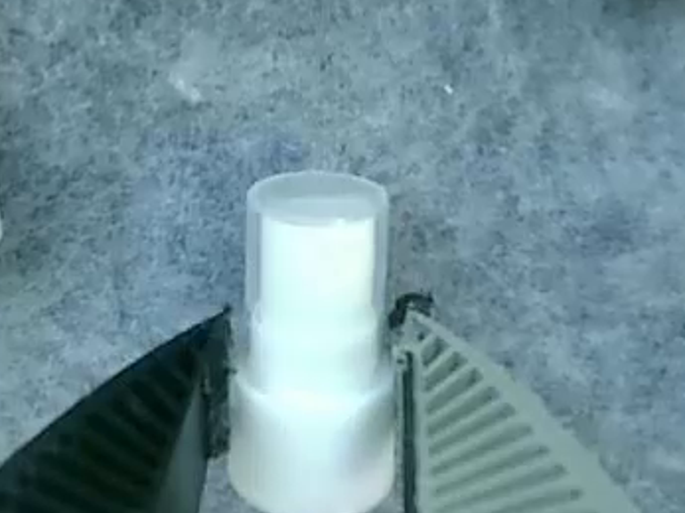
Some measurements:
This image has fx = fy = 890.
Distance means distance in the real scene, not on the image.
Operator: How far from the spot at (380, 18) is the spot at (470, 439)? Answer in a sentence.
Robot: The spot at (470, 439) and the spot at (380, 18) sit about 5.5 cm from each other.
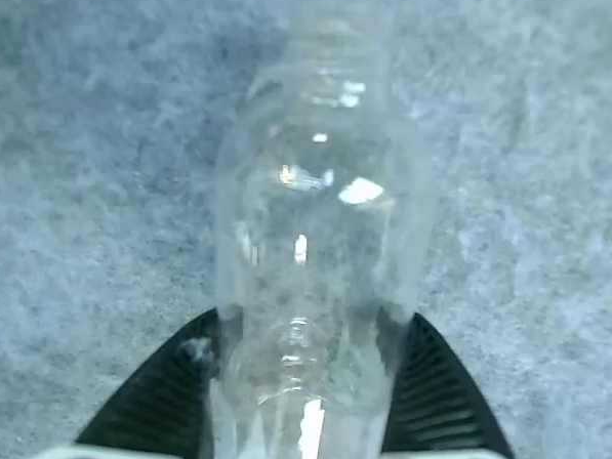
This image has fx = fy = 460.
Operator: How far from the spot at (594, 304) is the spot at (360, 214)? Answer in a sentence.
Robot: The spot at (360, 214) and the spot at (594, 304) sit about 6.6 cm from each other.
